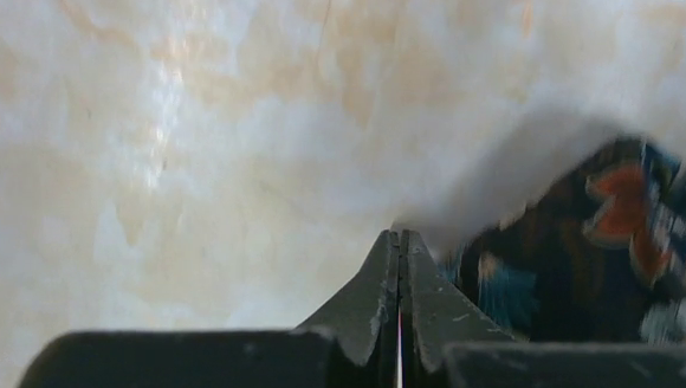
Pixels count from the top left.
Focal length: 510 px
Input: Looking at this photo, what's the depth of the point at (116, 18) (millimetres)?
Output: ~144 millimetres.
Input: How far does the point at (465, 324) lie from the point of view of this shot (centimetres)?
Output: ~8.3 centimetres.
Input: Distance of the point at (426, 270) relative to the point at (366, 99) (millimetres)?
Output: ~53 millimetres.
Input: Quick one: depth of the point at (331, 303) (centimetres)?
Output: ~9.6 centimetres.
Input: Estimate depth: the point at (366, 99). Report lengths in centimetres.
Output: ~14.2 centimetres.
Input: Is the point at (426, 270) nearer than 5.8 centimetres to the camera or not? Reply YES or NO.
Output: NO.
